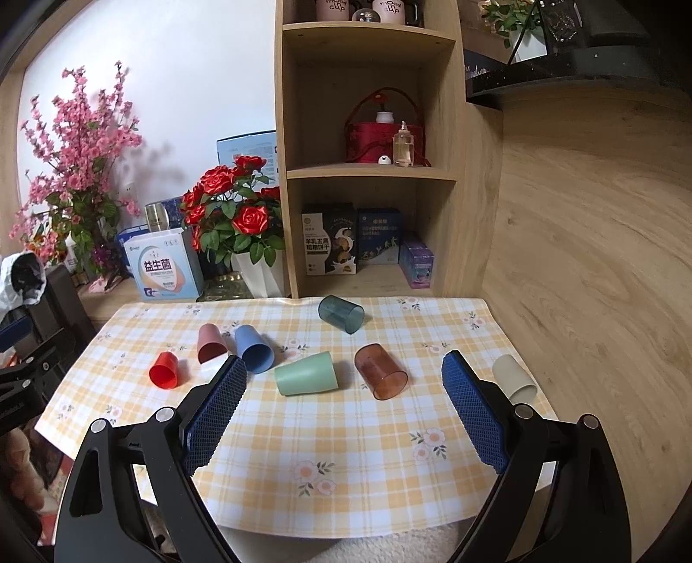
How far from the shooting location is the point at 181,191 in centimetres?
91.8

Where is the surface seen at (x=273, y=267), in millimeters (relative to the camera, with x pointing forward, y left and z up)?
(708, 183, 56)

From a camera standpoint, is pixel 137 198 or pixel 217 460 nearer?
pixel 217 460

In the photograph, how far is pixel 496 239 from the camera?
63.4 centimetres

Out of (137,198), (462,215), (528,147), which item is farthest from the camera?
(137,198)

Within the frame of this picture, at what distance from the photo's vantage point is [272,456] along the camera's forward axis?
0.36m

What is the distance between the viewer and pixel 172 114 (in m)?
0.75

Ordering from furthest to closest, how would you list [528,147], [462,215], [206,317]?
[206,317] > [462,215] > [528,147]

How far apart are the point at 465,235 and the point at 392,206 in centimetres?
37.4

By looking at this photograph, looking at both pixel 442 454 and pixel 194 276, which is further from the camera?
pixel 194 276

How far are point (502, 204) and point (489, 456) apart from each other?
2.268 ft

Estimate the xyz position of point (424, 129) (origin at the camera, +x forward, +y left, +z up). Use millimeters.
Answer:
(732, -273, 518)

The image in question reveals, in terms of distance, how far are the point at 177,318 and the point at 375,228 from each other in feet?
2.38

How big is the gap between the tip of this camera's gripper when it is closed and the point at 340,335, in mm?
504

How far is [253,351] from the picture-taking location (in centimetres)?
54.9

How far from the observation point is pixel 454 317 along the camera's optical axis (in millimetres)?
672

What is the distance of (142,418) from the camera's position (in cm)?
38.2

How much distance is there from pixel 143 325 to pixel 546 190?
1.10 meters

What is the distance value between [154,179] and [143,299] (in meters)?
0.52

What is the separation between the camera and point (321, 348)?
1.921ft

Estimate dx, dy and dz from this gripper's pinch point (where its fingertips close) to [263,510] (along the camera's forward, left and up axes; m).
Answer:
(0.144, 0.112, -0.282)

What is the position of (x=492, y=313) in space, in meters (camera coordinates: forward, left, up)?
(0.668, -0.427, -0.071)

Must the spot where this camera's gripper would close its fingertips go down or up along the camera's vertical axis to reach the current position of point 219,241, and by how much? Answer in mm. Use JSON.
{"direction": "up", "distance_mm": 146}

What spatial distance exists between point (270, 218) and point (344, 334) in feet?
1.12

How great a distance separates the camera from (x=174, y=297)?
0.83 m

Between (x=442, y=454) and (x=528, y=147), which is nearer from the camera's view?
(x=442, y=454)

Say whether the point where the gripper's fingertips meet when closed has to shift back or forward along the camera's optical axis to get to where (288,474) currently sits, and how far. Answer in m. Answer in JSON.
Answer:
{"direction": "forward", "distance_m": 0.202}
